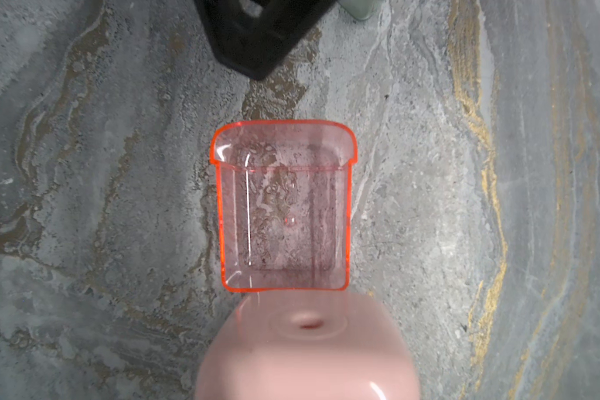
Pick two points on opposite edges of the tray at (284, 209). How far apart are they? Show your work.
Actual span ≈ 6.4 cm
Opposite edges: (217, 207), (350, 204)
Apparent span = √((350 − 217)² + (207 − 204)²) = 133 px
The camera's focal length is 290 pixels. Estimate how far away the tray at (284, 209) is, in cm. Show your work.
Distance from the camera = focal length × actual span / apparent span = 290 × 6.4 / 133 = 14.0 cm
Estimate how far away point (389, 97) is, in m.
0.136
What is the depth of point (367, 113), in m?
0.137
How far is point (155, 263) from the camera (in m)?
0.144
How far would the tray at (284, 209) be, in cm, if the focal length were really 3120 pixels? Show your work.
Distance from the camera = focal length × actual span / apparent span = 3120 × 6.4 / 133 = 150.1 cm
